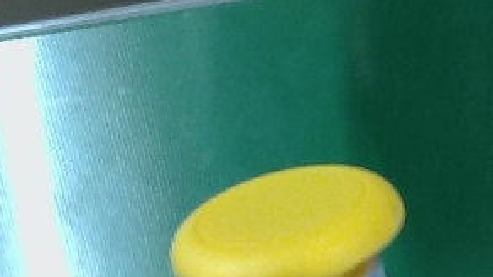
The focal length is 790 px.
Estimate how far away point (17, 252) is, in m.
0.213
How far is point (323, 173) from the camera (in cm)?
16.3
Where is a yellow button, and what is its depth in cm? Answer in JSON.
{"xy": [294, 235], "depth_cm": 14.3}
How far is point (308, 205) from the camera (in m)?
0.152
